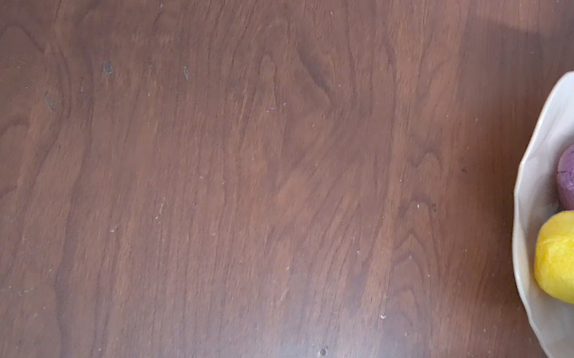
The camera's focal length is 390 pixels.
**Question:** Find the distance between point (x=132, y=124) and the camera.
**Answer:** 26.0 centimeters

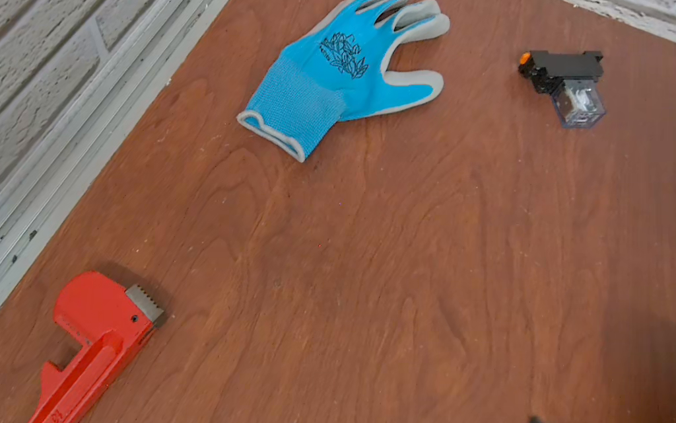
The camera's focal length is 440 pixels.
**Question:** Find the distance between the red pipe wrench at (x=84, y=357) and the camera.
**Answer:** 25.2 centimeters

